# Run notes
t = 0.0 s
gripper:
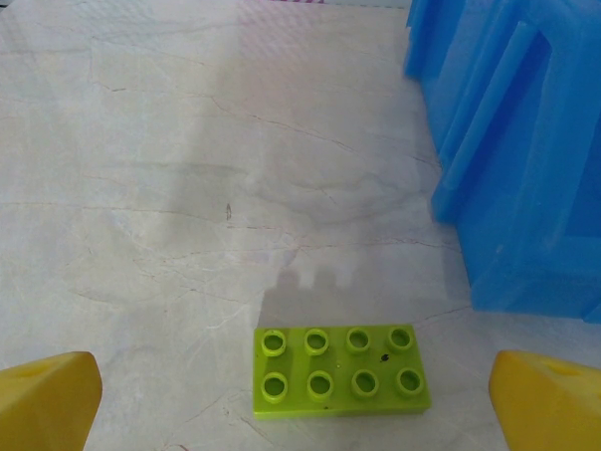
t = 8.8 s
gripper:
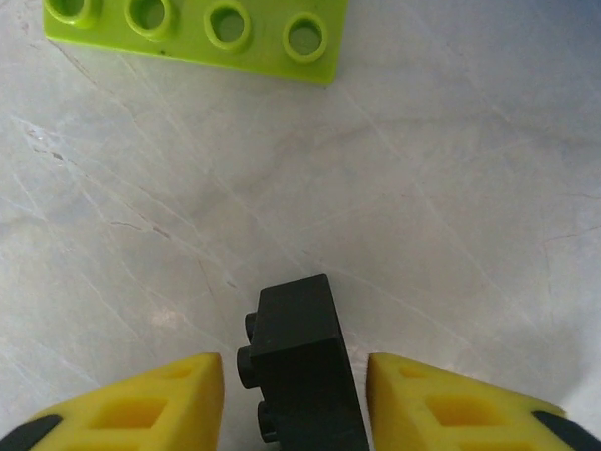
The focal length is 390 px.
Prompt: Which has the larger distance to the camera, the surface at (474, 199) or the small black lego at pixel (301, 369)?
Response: The surface at (474, 199).

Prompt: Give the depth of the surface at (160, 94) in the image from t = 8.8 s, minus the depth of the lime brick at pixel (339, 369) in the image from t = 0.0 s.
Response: -0.048 metres.

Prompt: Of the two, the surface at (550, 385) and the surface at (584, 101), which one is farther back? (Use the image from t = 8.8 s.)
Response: The surface at (550, 385).

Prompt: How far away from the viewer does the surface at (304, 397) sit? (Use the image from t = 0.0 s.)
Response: About 0.135 metres.

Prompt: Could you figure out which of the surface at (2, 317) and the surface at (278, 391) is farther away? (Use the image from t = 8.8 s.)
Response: The surface at (2, 317).

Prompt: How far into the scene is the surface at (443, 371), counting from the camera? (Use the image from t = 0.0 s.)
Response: About 0.155 metres.

